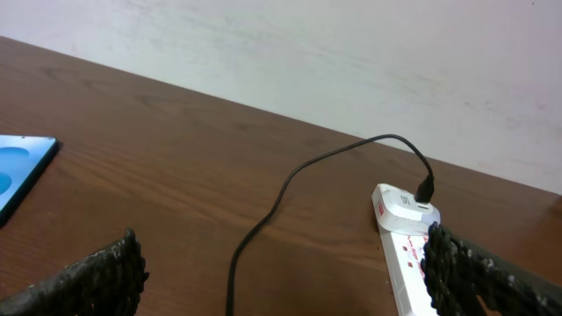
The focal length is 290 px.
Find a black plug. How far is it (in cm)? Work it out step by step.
Location: (424, 192)
Edge pixels: (420, 202), (431, 176)
Size in pixels = √((431 − 420)² + (202 − 176)²) = 28 px
Physical size ≈ 3.4 cm
Depth = focal length × physical size ÷ size in pixels = 290 × 3.4 ÷ 28 = 35.2 cm
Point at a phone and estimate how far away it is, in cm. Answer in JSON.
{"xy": [28, 152], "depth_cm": 33.1}
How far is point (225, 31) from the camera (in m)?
0.552
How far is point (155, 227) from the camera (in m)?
0.295
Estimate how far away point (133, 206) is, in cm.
31.1
